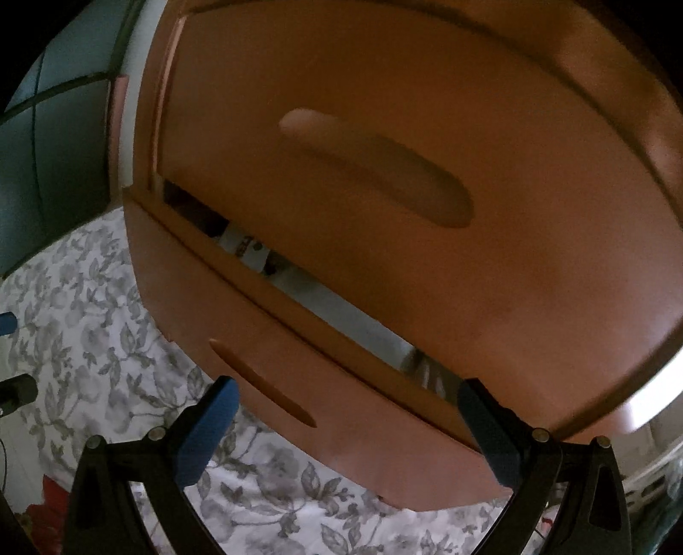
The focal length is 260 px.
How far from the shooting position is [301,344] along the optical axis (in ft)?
0.39

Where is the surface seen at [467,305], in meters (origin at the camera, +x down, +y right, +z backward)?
(0.002, 0.056, -0.112)

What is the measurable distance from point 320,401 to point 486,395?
89 millimetres

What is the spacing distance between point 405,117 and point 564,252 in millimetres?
84

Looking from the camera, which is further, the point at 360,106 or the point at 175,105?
the point at 175,105

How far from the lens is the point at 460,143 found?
79mm

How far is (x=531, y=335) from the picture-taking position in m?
0.10

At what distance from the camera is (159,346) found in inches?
12.60

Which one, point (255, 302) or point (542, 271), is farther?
point (255, 302)

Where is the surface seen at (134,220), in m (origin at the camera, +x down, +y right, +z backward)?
(-0.063, -0.166, -0.149)

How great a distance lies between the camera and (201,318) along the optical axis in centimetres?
16.2

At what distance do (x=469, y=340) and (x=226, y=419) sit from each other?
0.383 feet

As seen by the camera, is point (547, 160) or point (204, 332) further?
point (204, 332)

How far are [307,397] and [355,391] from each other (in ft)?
0.13

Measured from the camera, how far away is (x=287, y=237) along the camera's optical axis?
14.0 cm

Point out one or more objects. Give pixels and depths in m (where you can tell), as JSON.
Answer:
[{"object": "nightstand", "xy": [512, 264], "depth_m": 0.093}, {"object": "red floral fabric", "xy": [47, 508]}]

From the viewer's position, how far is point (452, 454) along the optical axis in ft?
0.38

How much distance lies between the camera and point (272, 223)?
5.48 inches
